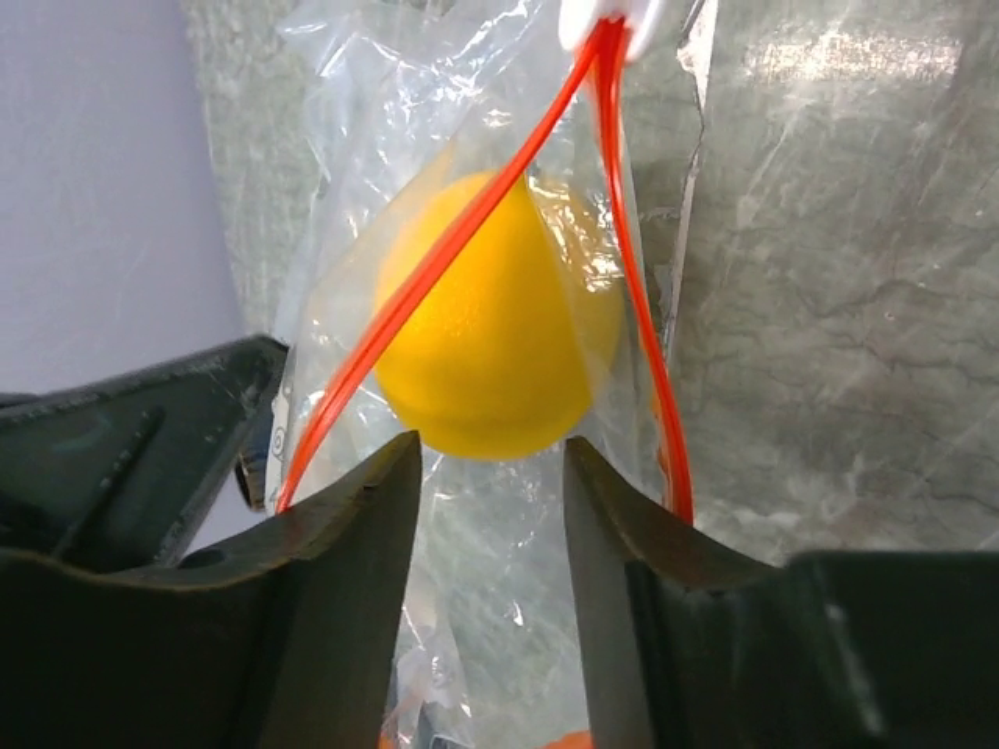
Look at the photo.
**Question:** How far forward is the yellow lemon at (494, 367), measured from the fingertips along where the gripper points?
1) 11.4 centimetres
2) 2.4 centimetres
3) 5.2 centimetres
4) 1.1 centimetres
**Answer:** 4)

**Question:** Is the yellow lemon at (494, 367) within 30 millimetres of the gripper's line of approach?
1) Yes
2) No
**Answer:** 1)

